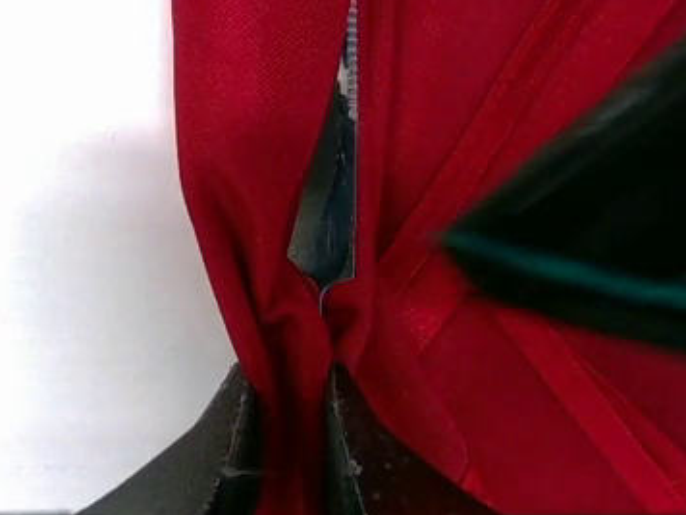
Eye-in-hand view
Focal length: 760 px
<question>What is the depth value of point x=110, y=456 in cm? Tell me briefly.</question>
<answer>Close to 14.7 cm.</answer>
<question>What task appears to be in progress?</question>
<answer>Handling a zippered fabric item.</answer>
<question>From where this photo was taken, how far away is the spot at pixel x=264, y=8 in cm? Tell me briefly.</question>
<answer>Roughly 12.5 cm.</answer>
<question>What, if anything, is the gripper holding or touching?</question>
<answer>The gripper is pinching a fold of red fabric beside a zipper opening.</answer>
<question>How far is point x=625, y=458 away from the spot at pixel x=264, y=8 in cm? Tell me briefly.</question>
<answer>I'd say 14.1 cm.</answer>
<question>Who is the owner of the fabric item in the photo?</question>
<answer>The photo cannot show this.</answer>
